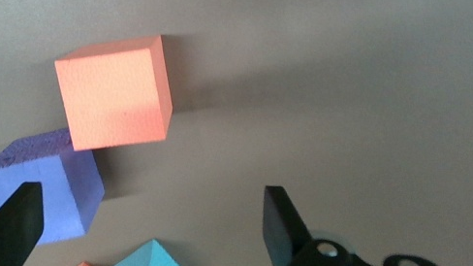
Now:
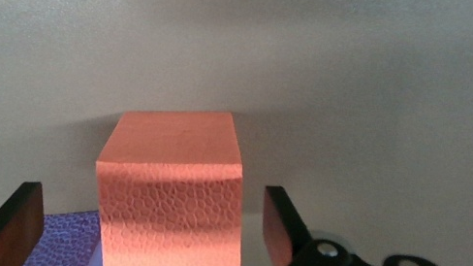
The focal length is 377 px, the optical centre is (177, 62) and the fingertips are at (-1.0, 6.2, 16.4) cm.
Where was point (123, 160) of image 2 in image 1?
[73, 59]
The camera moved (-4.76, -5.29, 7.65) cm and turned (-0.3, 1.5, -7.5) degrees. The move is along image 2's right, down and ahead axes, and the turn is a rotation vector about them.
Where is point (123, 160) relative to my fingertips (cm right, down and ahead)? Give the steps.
Same point in image 1: (73, 59)
Lens distortion: small
Corrected for the turn = (73, 59) rotated by (0.3, -1.5, 7.5) degrees = (64, 43)
Shift in y = 43 - 160 = -117 px
Pixels from centre = 43 - 62 = -19 px
Depth = (focal length * move down - pixels from centre * move ahead) / shift = (377 * (-5.29) - (-19) * 7.65) / (-117) = (-1994.33 - (-145.35)) / (-117) = -1848.98 / (-117) = 15.8 cm
Right of the camera = (x - centre x) * depth / focal length = (123 - 177) * 15.8 / 377 = -2.3 cm
Down from the camera = (y - centre y) * depth / focal length = (160 - 62) * 15.8 / 377 = 4.1 cm
From the fingertips = (right, down, depth) - fingertips = (-2.3, 4.1, 15.8) - (-1.0, 6.2, 16.4) = (-1.3, -2.1, -0.6) cm
If I closed now, would that point be between the fingertips? no
